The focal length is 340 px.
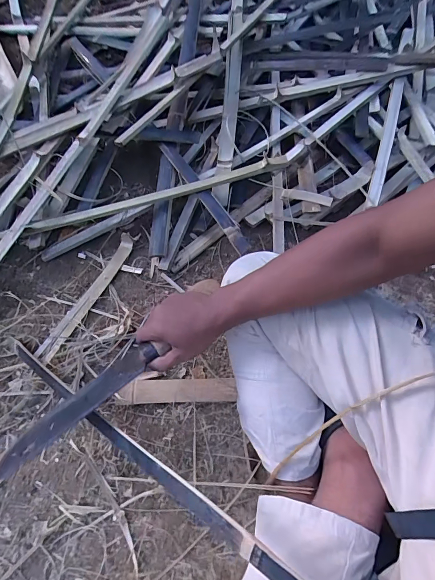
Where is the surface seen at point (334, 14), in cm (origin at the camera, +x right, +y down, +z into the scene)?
(33.6, -79.2, 98.5)

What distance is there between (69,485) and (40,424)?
0.584 feet

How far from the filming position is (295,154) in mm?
736

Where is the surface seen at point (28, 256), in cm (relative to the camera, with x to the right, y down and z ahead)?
(-42.2, -7.5, 76.6)

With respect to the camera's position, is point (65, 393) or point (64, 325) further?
point (64, 325)

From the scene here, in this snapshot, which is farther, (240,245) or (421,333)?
(240,245)

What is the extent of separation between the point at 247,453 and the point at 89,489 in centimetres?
26.4

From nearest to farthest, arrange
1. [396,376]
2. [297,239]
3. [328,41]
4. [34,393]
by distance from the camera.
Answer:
1. [396,376]
2. [34,393]
3. [297,239]
4. [328,41]

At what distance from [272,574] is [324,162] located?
0.84 meters

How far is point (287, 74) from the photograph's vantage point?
87.4 centimetres

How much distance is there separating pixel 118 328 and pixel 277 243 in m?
0.39

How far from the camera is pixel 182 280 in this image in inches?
29.07

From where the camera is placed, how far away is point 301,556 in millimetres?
376

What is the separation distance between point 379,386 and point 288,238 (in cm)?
45.0

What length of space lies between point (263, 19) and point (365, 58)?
0.931 ft

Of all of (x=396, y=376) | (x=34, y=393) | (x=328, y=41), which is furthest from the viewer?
(x=328, y=41)

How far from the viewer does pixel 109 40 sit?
105.2 cm

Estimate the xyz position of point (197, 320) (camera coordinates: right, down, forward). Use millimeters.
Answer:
(-27, 40, 454)

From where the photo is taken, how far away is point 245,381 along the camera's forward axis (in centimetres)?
49.1

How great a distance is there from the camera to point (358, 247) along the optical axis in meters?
0.37

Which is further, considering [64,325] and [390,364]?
[64,325]

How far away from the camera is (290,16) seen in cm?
93.4

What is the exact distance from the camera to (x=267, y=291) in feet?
1.40
